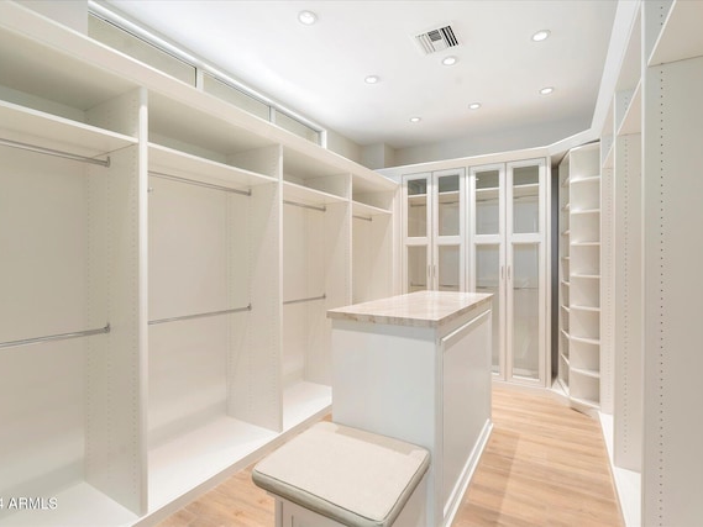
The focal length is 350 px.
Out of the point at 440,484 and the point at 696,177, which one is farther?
the point at 440,484

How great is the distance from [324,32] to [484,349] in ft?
7.64

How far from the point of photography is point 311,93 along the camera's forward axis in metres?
3.12

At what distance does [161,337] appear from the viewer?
7.57 feet

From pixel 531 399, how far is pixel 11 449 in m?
3.61

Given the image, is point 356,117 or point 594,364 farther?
point 356,117

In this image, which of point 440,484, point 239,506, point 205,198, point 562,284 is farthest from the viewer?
point 562,284

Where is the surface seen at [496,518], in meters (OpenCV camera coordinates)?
(0.71, 1.26, 1.70)

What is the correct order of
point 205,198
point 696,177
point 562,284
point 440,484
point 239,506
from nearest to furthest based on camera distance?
point 696,177 < point 440,484 < point 239,506 < point 205,198 < point 562,284

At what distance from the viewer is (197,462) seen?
6.93 feet

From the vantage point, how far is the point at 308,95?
316 cm

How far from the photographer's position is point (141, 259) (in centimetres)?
168

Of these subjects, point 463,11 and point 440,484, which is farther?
point 463,11

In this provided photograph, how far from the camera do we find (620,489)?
1774 millimetres

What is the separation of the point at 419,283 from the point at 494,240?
3.19ft

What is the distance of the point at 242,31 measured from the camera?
89.5 inches

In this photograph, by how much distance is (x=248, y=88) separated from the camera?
2959 millimetres

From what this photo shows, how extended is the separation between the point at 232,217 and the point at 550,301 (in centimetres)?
292

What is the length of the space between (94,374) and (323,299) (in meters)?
1.89

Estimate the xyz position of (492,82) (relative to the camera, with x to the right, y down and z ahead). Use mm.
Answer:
(1185, -1523, 2896)

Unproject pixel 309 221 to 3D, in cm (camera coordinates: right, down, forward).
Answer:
(-41, -42, 350)

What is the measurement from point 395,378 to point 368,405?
0.63 ft

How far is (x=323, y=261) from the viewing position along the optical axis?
3451 millimetres
